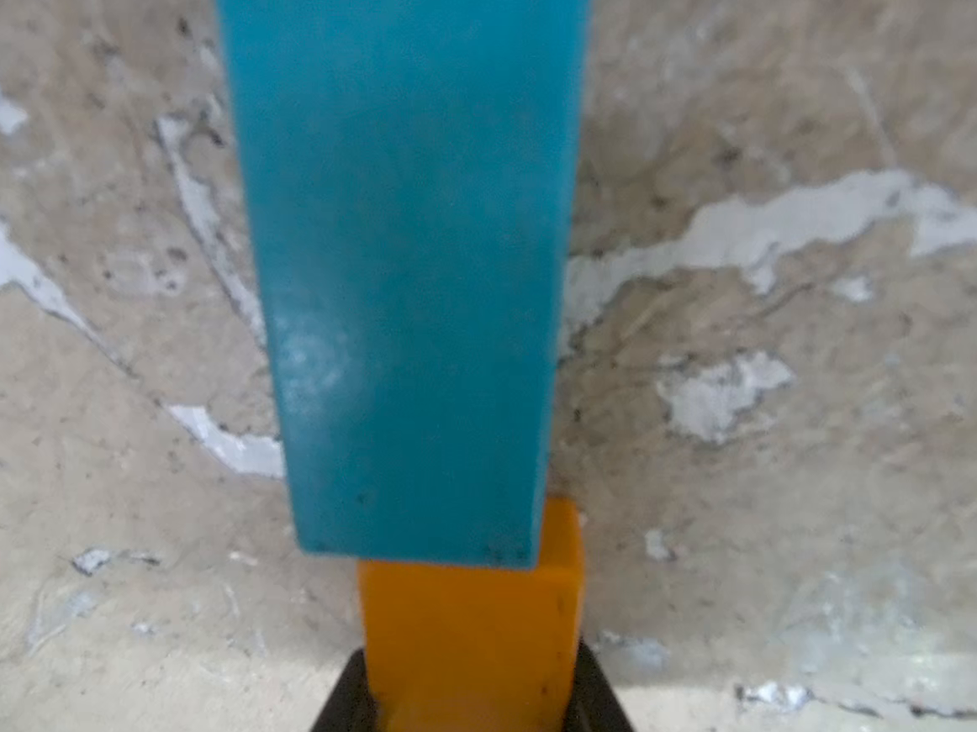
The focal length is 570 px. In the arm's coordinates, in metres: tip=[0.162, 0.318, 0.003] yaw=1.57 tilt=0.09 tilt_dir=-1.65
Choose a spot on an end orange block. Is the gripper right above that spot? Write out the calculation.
End orange block: at (470, 609)
Where the gripper would land: (467, 676)
Offset right in the image ≈ 0.001 m
Offset up in the image ≈ 0.029 m
Image right, in the arm's axes = (cos(yaw), sin(yaw)) = (cos(1.57), sin(1.57)) = (0.001, 1.000)
Image up, in the arm's axes = (-sin(yaw), cos(yaw)) = (-1.000, 0.001)
Move = offset right × image right + offset up × image up = 0.001 × (0.001, 1.000) + 0.029 × (-1.000, 0.001) = (-0.029, 0.001) m
Target = tip + move = (0.162, 0.318) + (-0.029, 0.001) = (0.133, 0.319) m
Distance to move = √((-0.029)² + 0.001²) = 0.029 m
Lined up (within 0.02 m)? 0.029 ≥ 0.02, so no
